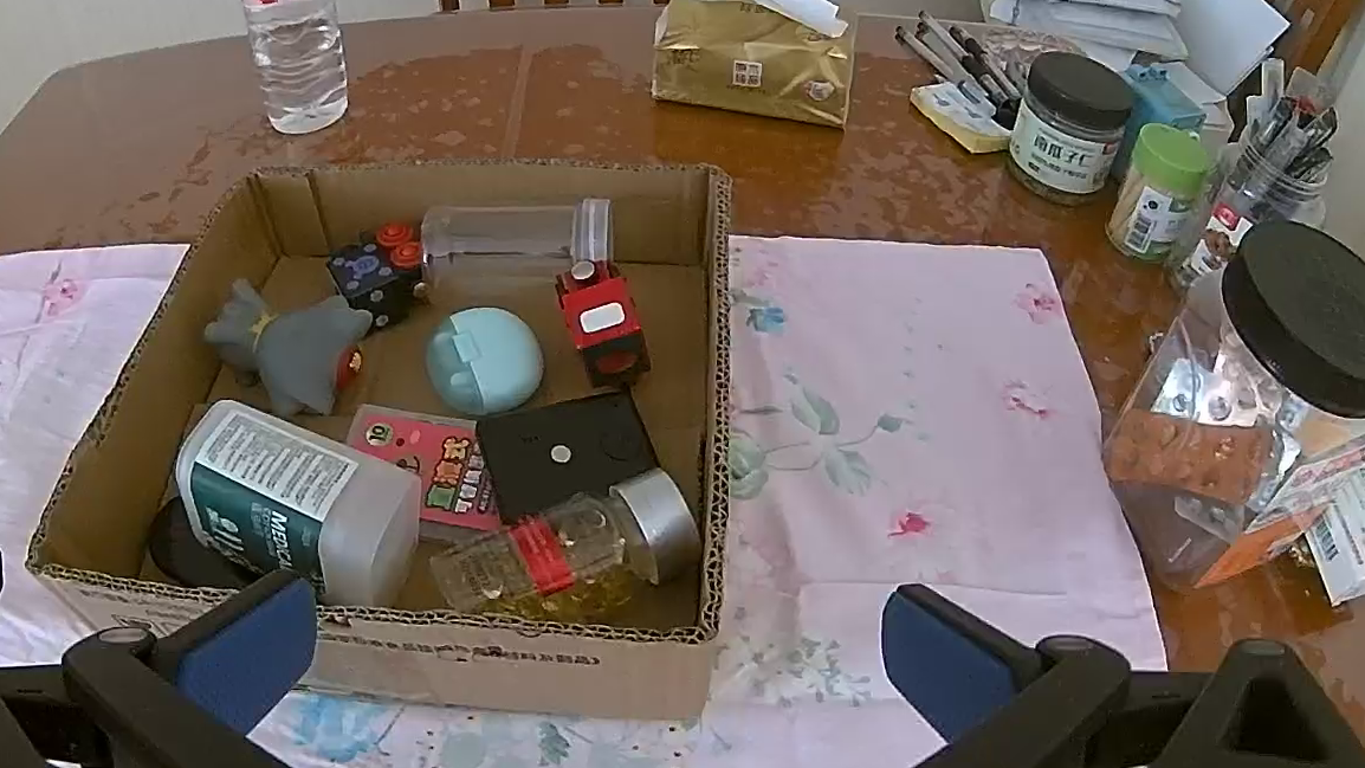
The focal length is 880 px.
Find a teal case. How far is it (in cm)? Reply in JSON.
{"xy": [485, 357], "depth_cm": 38.5}
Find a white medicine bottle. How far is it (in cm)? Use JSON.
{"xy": [296, 499], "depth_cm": 28.2}
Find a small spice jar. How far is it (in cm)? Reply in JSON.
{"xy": [574, 547], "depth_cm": 29.8}
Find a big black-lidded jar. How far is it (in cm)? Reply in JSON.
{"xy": [1266, 399], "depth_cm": 26.3}
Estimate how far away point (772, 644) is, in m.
0.33
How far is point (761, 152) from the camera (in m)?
0.55
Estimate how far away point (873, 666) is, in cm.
32.2
